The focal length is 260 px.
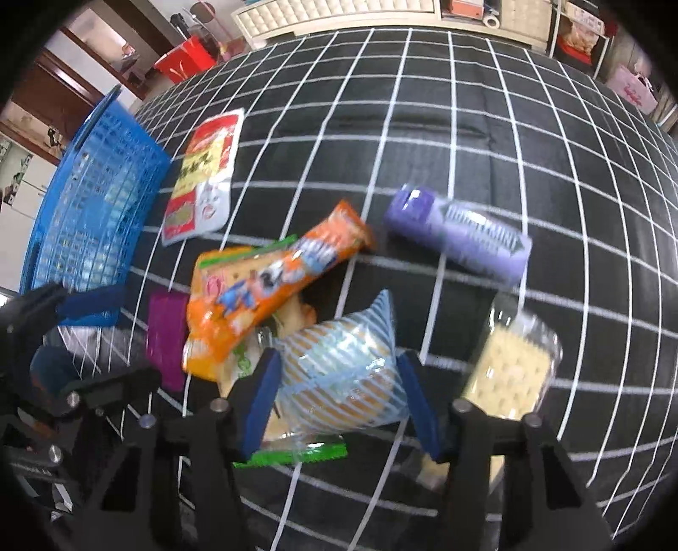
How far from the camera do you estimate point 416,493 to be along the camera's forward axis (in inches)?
4.33

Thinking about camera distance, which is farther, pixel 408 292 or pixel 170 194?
pixel 170 194

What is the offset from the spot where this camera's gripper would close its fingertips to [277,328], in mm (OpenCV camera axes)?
(-35, -14, 10)

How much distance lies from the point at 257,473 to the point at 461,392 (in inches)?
5.52

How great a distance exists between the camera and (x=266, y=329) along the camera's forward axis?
0.460 ft

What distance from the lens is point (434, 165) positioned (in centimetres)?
15.0

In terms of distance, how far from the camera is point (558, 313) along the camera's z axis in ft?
0.363

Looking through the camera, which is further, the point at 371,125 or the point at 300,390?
the point at 371,125

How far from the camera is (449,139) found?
152 mm

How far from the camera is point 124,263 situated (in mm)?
213

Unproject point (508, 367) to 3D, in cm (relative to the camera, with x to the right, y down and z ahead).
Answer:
(8.2, 3.9, 10.3)

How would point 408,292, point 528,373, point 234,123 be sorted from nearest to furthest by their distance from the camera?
point 528,373
point 408,292
point 234,123

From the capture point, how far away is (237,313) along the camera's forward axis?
0.433 ft

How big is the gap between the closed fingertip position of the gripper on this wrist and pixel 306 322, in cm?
2.9

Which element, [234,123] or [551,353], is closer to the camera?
[551,353]

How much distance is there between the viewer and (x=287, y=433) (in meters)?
0.117

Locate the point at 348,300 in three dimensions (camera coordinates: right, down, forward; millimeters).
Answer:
(4, 7, 147)

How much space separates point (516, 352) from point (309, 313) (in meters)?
0.114

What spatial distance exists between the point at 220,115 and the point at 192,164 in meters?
0.071

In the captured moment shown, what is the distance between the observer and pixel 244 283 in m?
0.135

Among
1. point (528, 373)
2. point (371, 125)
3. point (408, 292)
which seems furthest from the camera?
point (371, 125)

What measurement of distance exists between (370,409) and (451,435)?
0.160 ft

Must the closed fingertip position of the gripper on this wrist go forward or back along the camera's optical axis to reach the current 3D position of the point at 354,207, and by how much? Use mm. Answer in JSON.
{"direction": "forward", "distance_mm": 29}

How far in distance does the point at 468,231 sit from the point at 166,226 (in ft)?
0.806

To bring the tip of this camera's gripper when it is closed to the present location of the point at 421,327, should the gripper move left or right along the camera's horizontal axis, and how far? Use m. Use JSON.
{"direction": "right", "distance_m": 0.042}

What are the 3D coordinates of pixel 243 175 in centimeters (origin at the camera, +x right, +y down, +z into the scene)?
(-8.2, -9.4, 19.4)

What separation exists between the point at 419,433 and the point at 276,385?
6.2 centimetres
